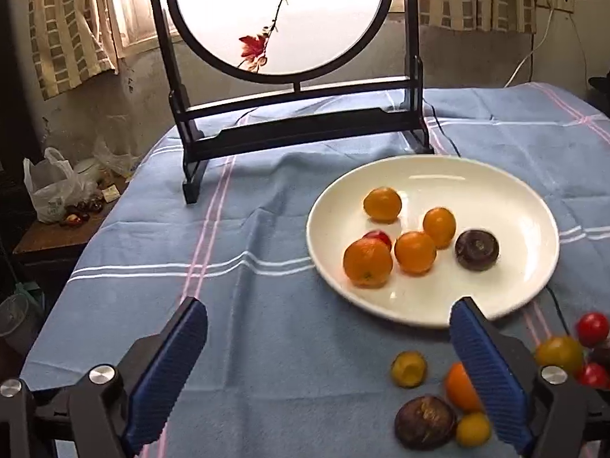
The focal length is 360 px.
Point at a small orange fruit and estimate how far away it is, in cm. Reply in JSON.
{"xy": [366, 261], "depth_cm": 29.7}
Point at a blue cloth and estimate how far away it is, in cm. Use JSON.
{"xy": [289, 394], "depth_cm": 23.9}
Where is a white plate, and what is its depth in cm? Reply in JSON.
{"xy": [487, 198], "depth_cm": 39.0}
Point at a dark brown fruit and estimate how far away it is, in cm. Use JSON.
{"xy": [423, 425], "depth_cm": 19.2}
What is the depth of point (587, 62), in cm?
105.5
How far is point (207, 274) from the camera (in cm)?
34.9
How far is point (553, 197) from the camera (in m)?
0.39
